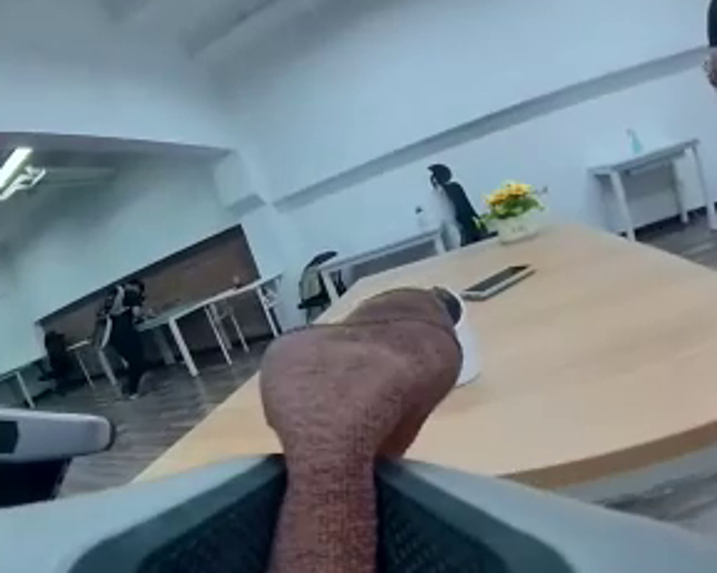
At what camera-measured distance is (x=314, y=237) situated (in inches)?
151.48

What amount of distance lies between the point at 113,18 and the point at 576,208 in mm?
4258

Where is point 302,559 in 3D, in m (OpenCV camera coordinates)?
(-0.013, 0.068, 0.082)

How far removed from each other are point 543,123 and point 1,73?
13.159 ft

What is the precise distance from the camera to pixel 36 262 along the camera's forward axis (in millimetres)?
5037

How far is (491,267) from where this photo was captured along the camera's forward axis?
36.10 inches

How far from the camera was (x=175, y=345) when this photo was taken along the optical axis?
15.598 feet

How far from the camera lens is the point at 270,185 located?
3.743 metres

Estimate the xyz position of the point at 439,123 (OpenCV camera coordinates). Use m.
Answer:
(0.741, -1.459, 3.189)

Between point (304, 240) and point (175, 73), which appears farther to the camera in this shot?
point (304, 240)

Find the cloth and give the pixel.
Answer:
[339,447]

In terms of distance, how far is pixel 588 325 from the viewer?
44.3 cm

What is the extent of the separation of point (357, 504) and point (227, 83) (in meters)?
4.317

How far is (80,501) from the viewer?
6.0 centimetres

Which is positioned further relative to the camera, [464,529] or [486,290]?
[486,290]

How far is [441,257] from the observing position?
53.18 inches

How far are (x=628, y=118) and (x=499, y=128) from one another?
3.825 ft

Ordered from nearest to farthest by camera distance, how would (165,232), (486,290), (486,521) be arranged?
(486,521) < (486,290) < (165,232)
